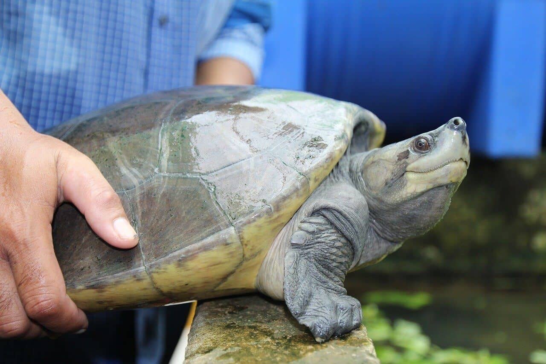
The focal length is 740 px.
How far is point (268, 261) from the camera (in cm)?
77.5
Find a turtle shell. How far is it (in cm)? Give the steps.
Location: (199, 187)
Opposite edges: (60, 264), (355, 105)
Apparent size = sqrt((355 - 60)**2 + (264 - 105)**2) = 335 px
Real size ~ 35.0 cm
Depth = focal length * real size / apparent size = 740 * 35.0 / 335 = 77.3 cm
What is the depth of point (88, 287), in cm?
75.1
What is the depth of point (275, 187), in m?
0.74
